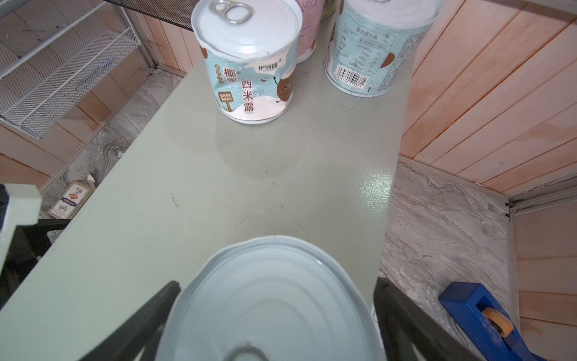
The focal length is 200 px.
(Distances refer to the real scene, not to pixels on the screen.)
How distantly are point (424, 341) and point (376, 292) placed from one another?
0.029 m

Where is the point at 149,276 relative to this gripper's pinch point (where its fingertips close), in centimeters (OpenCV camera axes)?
(-8.0, 1.0, 3.7)

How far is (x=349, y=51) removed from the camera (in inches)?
6.61

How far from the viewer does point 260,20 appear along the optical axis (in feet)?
0.454

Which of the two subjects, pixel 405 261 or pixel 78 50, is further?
pixel 78 50

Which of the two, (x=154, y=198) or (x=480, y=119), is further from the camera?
(x=480, y=119)

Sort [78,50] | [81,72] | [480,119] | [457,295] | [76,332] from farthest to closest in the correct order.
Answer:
[78,50] → [81,72] → [480,119] → [457,295] → [76,332]

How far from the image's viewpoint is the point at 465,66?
0.381 meters

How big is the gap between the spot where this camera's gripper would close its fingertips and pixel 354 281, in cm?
6.6

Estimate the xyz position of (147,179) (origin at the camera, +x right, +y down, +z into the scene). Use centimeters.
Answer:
(-9.8, 0.1, 15.7)

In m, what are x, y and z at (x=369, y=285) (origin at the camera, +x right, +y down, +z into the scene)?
(0.062, 0.067, 0.131)

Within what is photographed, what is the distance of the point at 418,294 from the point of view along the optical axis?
0.442 m

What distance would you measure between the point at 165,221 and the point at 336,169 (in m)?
0.134

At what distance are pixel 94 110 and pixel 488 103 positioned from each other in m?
1.016

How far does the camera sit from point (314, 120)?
7.18 inches

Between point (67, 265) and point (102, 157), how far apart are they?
21.72 inches

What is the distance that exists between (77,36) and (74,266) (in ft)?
2.137

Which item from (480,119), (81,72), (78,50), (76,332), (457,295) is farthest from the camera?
(78,50)

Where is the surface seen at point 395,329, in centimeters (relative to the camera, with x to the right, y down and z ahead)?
(4.8, 5.7, 8.0)

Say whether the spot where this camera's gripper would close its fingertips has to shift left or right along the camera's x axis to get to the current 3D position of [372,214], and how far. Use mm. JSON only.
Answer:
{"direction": "right", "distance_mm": 74}

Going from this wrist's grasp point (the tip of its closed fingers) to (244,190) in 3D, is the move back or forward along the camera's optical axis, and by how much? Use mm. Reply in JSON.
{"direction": "forward", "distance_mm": 61}

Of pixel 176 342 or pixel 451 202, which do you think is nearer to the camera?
pixel 176 342

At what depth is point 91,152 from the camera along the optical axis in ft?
1.844

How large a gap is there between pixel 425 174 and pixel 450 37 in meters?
0.321

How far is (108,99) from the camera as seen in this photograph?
2.124 feet

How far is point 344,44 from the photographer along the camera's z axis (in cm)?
16.7

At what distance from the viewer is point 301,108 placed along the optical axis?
18.8 centimetres
